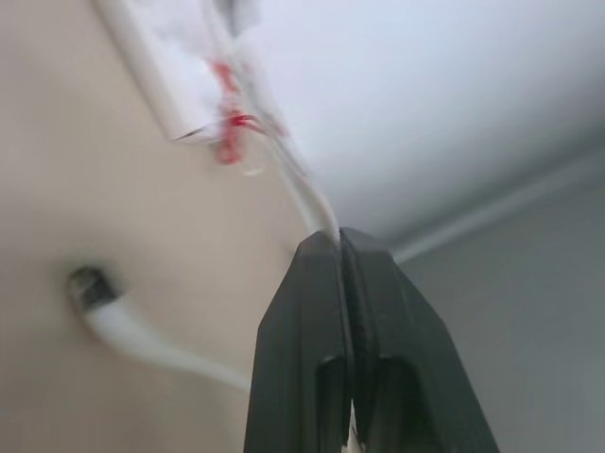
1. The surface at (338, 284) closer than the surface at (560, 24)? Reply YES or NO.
YES.
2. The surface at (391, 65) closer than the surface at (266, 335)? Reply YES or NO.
NO.
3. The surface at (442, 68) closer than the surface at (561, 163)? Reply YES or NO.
YES.
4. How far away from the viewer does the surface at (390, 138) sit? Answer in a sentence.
The surface at (390, 138) is at a depth of 101.1 centimeters.
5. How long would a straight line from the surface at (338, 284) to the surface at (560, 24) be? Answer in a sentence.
The 3D distance between the surface at (338, 284) and the surface at (560, 24) comes to 110.4 centimeters.
